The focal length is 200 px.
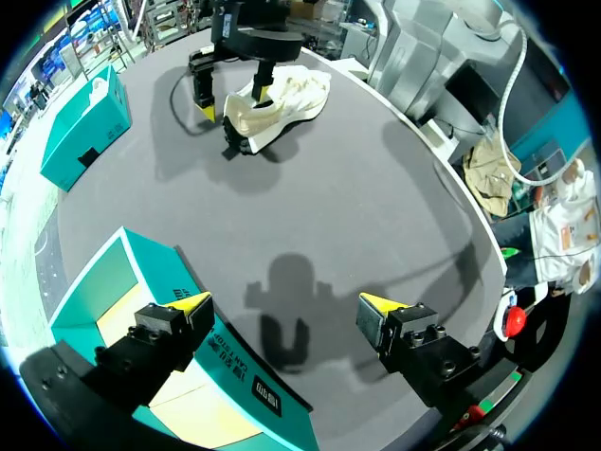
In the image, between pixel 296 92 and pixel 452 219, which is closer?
pixel 296 92

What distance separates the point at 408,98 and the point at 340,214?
27.96 inches

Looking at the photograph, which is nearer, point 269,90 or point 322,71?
point 269,90

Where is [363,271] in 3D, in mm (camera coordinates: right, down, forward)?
(106, 77, 320)

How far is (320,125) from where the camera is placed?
0.397m

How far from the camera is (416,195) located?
37.8 cm

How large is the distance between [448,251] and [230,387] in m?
0.462

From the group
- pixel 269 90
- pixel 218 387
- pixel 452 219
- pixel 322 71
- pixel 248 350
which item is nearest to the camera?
pixel 218 387

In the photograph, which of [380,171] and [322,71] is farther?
[322,71]

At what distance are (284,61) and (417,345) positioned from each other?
238 millimetres

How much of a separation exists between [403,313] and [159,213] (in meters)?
0.385

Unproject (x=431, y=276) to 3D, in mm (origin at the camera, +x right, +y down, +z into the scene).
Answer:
(265, 102, 332)

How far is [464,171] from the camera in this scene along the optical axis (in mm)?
952

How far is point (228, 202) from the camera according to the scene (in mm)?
325

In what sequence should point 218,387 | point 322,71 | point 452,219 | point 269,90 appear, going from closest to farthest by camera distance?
point 218,387 → point 269,90 → point 452,219 → point 322,71

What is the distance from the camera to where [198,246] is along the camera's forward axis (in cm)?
29.8

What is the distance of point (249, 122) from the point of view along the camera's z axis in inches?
11.59

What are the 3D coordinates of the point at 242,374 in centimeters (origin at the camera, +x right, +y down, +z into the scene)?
(-6.9, 18.2, 18.7)

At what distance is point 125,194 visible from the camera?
0.987 feet

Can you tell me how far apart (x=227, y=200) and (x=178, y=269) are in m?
0.142

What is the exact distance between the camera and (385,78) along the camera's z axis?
0.595 meters

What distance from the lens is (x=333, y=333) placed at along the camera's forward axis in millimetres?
286

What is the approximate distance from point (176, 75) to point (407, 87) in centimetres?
85.2
